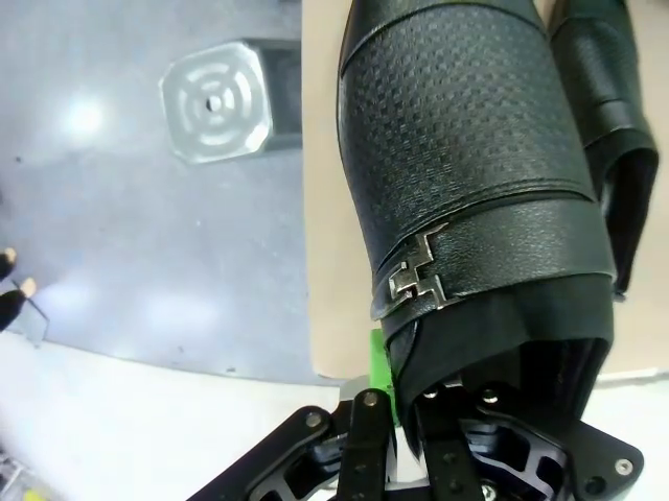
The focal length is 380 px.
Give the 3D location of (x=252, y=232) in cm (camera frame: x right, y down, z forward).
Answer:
(-29.3, -8.6, 130.9)

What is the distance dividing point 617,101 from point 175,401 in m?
2.003

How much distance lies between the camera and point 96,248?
1426mm

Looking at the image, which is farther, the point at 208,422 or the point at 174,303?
the point at 208,422

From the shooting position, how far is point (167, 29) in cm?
103.7

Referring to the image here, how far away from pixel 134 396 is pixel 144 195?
1.128 meters

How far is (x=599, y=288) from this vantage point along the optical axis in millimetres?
93

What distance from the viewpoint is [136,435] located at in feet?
6.201

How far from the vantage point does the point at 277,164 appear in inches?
47.19

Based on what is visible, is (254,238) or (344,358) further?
(254,238)

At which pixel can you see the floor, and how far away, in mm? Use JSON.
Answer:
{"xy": [158, 241], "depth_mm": 1372}

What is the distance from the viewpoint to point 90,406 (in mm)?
1853

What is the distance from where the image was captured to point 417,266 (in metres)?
0.107

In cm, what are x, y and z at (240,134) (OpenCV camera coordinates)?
(-20.5, -26.5, 77.4)

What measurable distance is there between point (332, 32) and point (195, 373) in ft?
5.488

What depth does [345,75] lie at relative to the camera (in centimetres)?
13.2

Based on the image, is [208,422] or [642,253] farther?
[208,422]

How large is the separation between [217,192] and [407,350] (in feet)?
4.117
